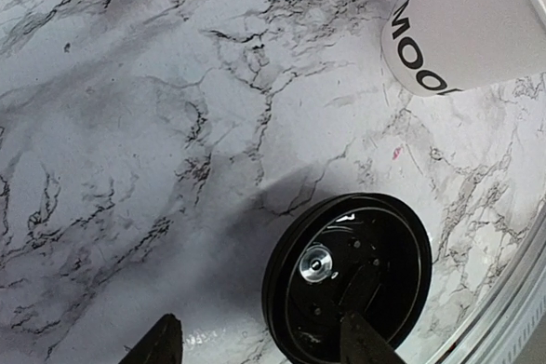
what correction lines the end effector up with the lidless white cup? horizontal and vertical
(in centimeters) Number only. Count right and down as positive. [+9.6, -9.7]
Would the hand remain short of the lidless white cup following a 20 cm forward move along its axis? no
